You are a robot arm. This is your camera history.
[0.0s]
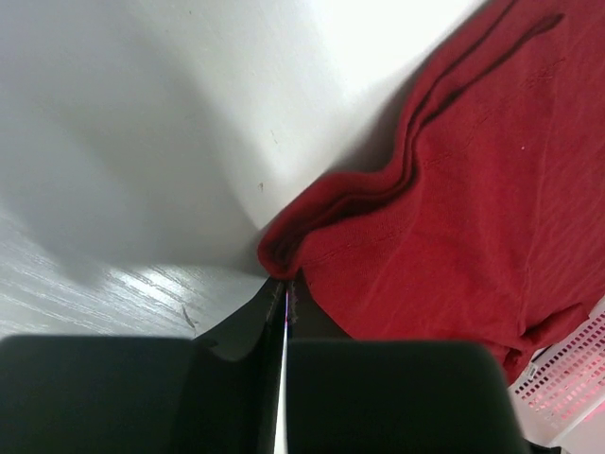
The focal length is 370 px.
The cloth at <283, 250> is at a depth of 0.14 metres.
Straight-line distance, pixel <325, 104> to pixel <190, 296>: 0.08 metres.
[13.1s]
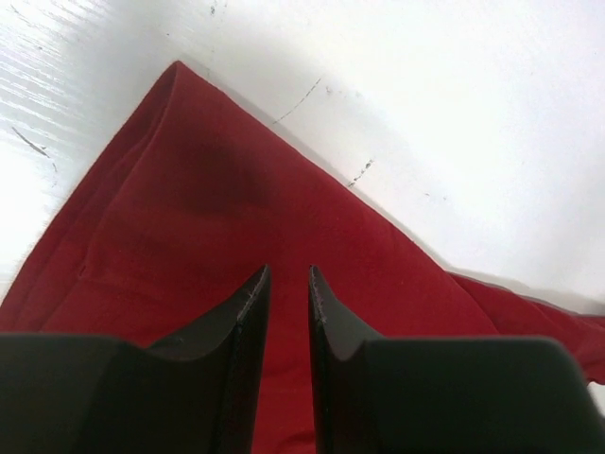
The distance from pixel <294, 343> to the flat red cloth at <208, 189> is 0.11 metres.
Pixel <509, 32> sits 0.20 metres from the camera.
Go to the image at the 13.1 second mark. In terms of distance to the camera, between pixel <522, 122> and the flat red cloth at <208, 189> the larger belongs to pixel <522, 122>.
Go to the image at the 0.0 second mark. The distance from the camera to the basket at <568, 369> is 0.64 metres.
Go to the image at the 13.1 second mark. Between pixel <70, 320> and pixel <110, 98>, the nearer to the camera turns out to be pixel <110, 98>.
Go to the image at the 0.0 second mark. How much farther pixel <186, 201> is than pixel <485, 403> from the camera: 0.08 metres.
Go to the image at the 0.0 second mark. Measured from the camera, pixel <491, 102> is 0.15 metres away.
